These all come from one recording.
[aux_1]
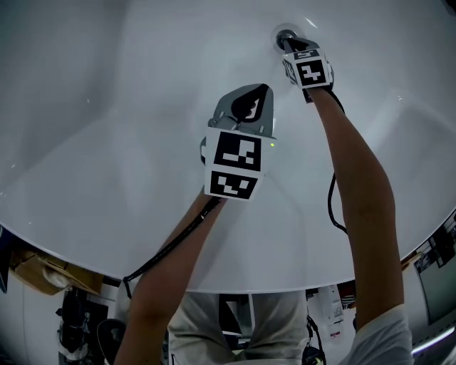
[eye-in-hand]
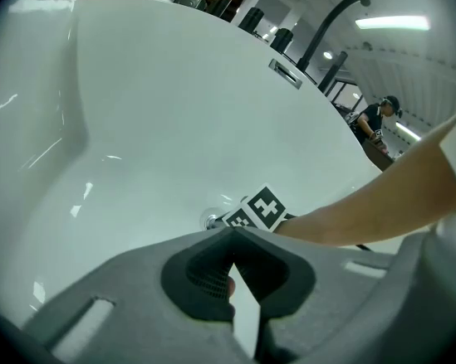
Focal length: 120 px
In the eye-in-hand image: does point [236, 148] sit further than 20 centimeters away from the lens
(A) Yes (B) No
(A) Yes
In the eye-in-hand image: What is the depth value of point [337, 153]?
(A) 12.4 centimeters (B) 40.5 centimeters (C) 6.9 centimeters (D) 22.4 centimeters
(B) 40.5 centimeters
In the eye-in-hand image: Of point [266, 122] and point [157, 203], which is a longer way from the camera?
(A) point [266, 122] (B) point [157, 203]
(B) point [157, 203]
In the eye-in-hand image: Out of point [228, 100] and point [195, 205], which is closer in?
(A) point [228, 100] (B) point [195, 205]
(A) point [228, 100]
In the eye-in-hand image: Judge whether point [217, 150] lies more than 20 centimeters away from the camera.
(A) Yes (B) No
(A) Yes
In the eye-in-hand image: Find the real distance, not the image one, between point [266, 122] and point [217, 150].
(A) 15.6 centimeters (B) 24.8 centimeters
(A) 15.6 centimeters
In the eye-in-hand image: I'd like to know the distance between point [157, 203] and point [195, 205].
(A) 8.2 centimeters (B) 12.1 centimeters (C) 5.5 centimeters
(B) 12.1 centimeters
